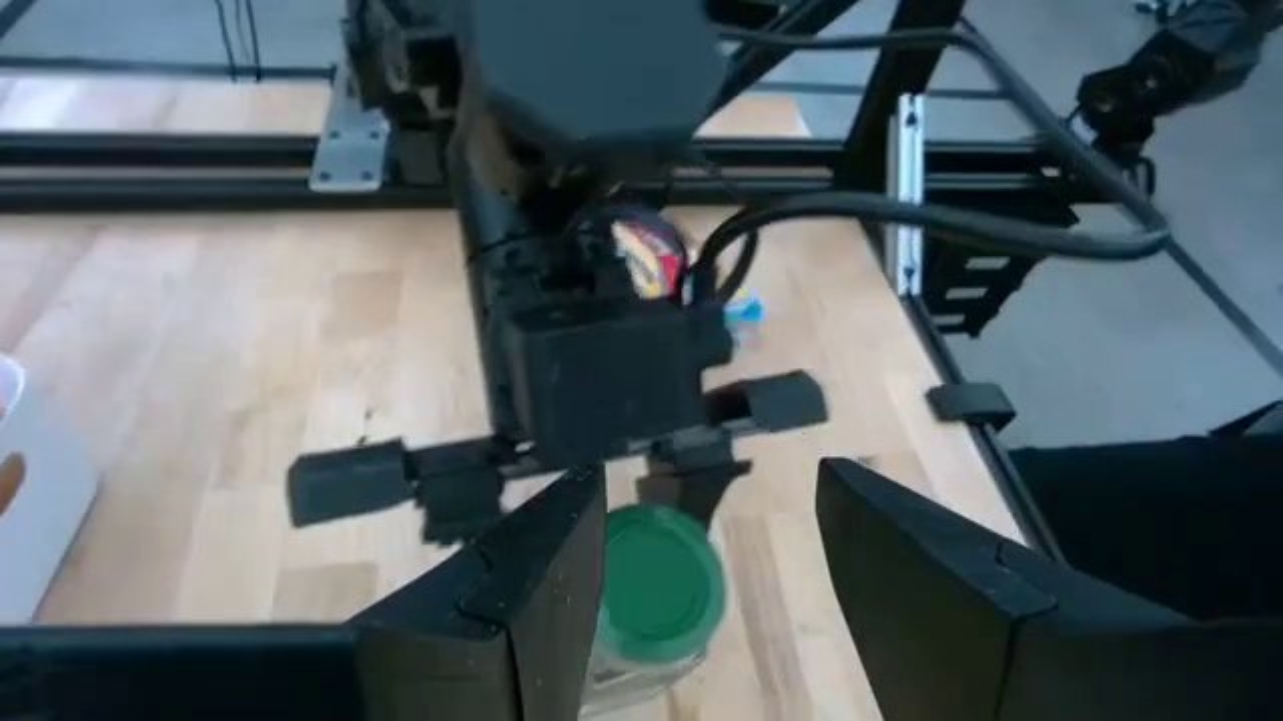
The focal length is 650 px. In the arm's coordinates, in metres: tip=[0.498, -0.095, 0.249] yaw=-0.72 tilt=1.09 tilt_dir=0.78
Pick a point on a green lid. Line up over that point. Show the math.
Green lid: at (666, 583)
Spot straight below the gripper: (649, 646)
Error right in the picture: about 0.004 m
Error up in the picture: about 0.015 m
Picture right, in the arm's axes = (cos(yaw), sin(yaw)) = (cos(-0.72), sin(-0.72)) = (0.752, -0.659)
Picture up, in the arm's axes = (-sin(yaw), cos(yaw)) = (0.659, 0.752)
Move = error right * picture right + error up * picture up = 0.004 * (0.752, -0.659) + 0.015 * (0.659, 0.752) = (0.013, 0.009) m
Target = tip + move = (0.498, -0.095) + (0.013, 0.009) = (0.511, -0.086) m
Distance to move = sqrt(0.013^2 + 0.009^2) = 0.016 m
Lined up before the move (within 0.02 m)? 0.016 < 0.02, so yes
